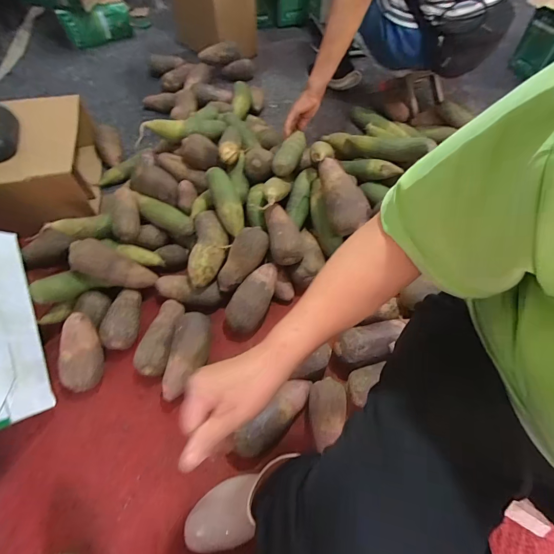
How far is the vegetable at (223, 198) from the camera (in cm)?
75.1
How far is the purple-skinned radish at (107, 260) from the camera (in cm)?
71.9
